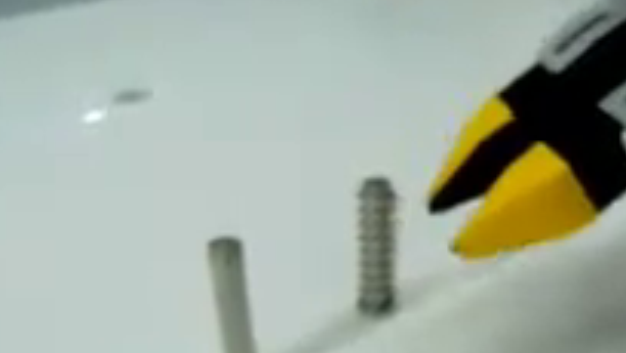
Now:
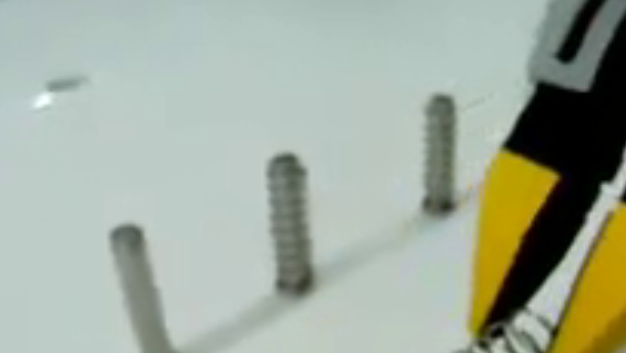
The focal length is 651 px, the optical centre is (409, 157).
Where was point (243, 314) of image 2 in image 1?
[326, 330]
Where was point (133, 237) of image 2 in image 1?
[230, 250]
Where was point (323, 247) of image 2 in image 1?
[406, 269]
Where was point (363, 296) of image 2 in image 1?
[446, 318]
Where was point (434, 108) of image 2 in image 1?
hidden
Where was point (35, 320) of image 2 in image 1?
[110, 324]
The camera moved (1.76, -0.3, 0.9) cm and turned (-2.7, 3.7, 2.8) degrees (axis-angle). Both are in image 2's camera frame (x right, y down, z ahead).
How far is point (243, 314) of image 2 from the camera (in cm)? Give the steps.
In image 1: (326, 330)
Lens distortion: too large to triangulate
Depth: about 24.5 cm
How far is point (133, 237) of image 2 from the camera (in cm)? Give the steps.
In image 1: (230, 250)
Lens distortion: too large to triangulate
Depth: about 19.0 cm
